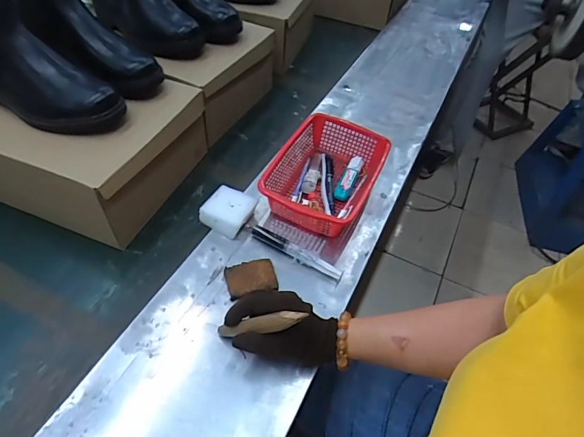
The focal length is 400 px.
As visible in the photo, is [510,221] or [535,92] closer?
[510,221]

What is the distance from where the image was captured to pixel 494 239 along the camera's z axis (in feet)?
5.311

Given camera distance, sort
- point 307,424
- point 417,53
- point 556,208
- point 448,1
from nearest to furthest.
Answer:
point 307,424
point 417,53
point 448,1
point 556,208

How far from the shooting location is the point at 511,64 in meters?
1.828

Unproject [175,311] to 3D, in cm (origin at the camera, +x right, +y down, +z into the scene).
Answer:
(-14.8, 11.9, 50.6)

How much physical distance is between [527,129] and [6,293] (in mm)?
2366

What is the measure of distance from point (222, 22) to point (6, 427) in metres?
0.686

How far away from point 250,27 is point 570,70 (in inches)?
88.60

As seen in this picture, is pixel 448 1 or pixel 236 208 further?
pixel 448 1

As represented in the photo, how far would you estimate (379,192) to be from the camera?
67.4 centimetres

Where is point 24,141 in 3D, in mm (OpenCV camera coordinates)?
(-361, -104, 532)

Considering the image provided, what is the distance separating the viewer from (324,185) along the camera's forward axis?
0.660 metres

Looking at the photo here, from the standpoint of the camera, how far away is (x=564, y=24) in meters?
1.228

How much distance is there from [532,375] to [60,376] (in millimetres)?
483

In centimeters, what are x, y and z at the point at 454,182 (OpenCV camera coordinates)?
(74.3, -16.6, 180.5)

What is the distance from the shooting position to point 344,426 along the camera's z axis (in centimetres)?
49.2

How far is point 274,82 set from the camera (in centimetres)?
92.1

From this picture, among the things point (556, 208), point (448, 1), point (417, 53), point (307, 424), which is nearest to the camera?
point (307, 424)

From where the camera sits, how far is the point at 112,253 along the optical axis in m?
0.590

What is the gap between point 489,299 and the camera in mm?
405

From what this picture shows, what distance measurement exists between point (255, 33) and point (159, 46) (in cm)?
18.9

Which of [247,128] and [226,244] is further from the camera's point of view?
[247,128]

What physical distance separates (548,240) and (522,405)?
162.9cm
